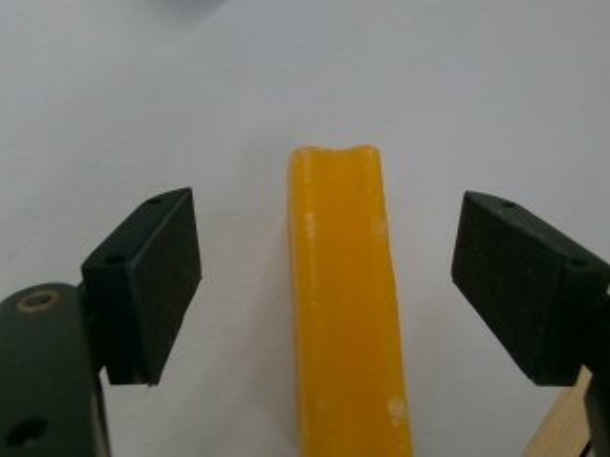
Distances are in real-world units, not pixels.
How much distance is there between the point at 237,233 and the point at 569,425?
0.545 ft

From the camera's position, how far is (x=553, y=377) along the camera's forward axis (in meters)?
0.079

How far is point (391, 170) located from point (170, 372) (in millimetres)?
137

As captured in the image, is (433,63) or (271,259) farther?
(433,63)

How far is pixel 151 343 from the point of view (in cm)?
7.7

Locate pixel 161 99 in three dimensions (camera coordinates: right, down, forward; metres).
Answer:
(-0.072, -0.065, 0.207)

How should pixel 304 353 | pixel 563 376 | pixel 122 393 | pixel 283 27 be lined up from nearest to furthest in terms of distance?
1. pixel 563 376
2. pixel 304 353
3. pixel 122 393
4. pixel 283 27

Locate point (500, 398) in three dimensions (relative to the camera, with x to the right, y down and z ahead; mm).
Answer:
(85, 74, 180)

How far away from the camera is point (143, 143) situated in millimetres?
199

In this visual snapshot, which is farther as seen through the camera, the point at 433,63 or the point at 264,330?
the point at 433,63

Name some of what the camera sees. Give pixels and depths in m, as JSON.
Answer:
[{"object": "yellow block", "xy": [345, 305], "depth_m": 0.122}]

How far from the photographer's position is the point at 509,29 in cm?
23.1

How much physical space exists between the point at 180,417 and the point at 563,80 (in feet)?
0.838

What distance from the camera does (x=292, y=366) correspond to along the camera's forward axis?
0.177m

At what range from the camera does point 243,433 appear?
168mm

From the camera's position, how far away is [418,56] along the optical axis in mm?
223

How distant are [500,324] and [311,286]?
0.053m

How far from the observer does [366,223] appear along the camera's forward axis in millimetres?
127
